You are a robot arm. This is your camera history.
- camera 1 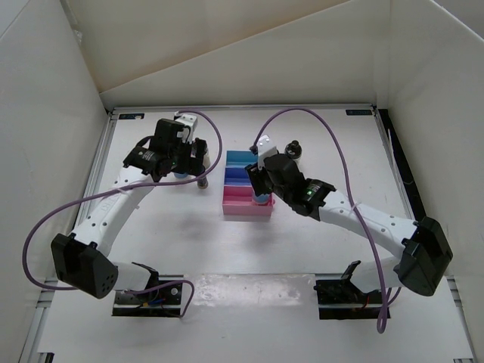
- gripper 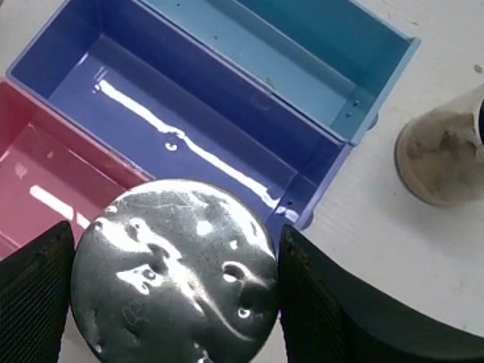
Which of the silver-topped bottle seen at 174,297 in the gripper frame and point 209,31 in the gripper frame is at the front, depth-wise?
Going with the silver-topped bottle seen at 174,297 in the gripper frame.

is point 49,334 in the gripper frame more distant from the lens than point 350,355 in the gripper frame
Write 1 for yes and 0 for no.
1

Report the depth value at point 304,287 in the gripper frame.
Close to 11.4 centimeters.

